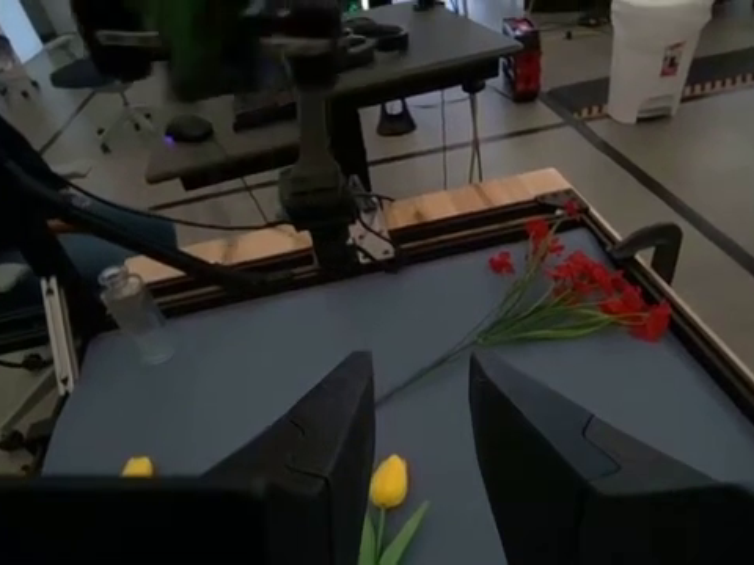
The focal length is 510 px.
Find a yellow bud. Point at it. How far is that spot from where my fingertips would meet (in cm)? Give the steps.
Where the fingertips would meet: at (426, 372), depth ≈ 10.9 cm
Yellow bud: at (388, 492), depth ≈ 46.5 cm
Ahead = object depth − fingertip depth = 46.5 − 10.9 = 35.6 cm
Right of the fingertips ≈ 0.0 cm
Down from the fingertips ≈ 17.0 cm
Distance = √(ahead² + right² + down²) = √(35.6² + 0.0² + 17.0²) = 39.5 cm
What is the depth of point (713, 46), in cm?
350.4
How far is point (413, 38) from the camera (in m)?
1.133
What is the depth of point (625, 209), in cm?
224.8
